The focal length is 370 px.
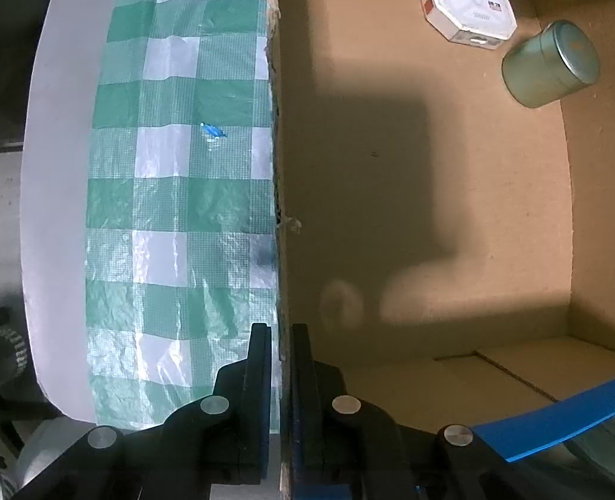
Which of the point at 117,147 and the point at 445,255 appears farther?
the point at 445,255

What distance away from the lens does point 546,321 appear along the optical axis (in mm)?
223

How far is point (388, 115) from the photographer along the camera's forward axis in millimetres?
200

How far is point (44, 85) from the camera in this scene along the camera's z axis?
0.17 metres

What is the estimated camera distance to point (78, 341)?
0.611 ft

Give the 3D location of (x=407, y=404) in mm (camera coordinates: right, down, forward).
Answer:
(48, 72, 156)

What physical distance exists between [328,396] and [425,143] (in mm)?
167

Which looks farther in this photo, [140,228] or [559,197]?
[559,197]

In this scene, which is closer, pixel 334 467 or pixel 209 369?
pixel 334 467

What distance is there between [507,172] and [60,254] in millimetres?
288

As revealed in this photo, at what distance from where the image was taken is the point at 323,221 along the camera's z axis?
0.20m

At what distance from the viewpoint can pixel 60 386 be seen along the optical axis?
0.610 feet

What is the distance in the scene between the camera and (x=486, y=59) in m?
0.21

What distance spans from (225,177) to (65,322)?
134 millimetres

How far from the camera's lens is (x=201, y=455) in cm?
6.4

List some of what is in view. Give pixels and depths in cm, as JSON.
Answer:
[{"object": "white case", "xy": [468, 6], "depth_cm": 18.2}, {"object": "green tin", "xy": [551, 64], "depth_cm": 16.1}, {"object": "green-and-white checked plastic tablecloth", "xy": [182, 123], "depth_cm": 18.7}]

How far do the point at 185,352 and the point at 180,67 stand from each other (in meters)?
0.17

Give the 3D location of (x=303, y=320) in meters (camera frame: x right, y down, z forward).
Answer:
(-0.002, 0.039, 0.200)
